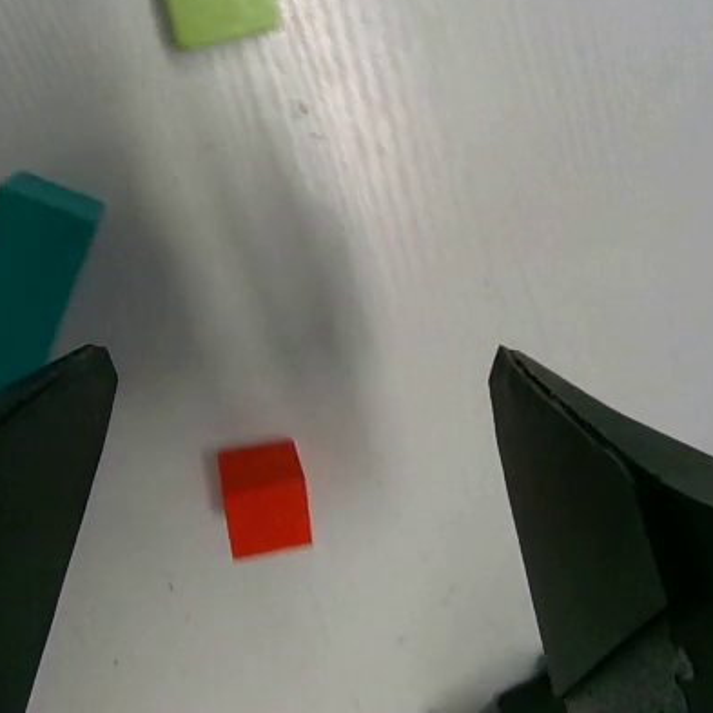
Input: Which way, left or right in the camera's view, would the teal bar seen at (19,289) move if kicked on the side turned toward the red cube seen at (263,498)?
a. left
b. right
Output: a. left
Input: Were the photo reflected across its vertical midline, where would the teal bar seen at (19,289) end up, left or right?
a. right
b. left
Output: a. right
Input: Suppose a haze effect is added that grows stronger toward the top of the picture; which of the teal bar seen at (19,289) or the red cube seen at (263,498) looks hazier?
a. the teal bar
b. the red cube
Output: a. the teal bar
